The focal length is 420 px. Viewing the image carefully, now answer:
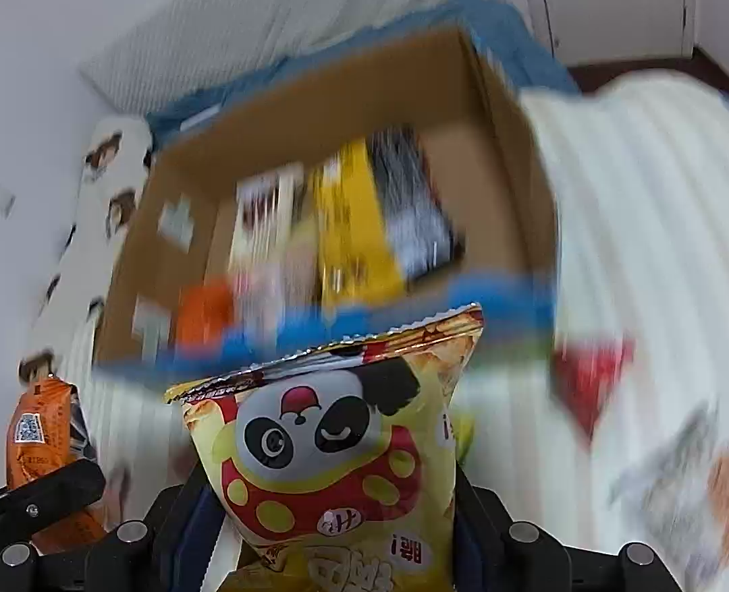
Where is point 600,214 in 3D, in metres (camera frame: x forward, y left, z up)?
(0.264, -0.170, 0.063)

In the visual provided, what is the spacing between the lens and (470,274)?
271 millimetres

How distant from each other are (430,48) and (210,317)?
274 millimetres

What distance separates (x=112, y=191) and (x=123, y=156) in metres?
0.14

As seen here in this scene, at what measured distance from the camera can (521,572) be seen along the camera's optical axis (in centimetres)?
6.0

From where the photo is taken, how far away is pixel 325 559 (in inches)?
3.15

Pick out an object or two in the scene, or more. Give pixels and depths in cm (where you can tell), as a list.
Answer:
- striped blanket [701,237]
- red packet [590,385]: 21.5 cm
- yellow panda snack packet [337,479]: 7.8 cm

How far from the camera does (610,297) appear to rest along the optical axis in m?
0.24

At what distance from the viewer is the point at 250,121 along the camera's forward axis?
336mm

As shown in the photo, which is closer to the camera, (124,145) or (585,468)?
(585,468)

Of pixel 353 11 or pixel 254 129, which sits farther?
pixel 353 11

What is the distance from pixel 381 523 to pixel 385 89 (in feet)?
1.03

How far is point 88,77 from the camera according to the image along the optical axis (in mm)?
1190

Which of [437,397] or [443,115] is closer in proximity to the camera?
[437,397]

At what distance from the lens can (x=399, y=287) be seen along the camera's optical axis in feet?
0.93

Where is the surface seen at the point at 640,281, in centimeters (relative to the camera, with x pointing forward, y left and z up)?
(23.0, -18.1, 1.5)

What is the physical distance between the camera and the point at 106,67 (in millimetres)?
1178

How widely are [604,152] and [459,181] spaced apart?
12.7 centimetres
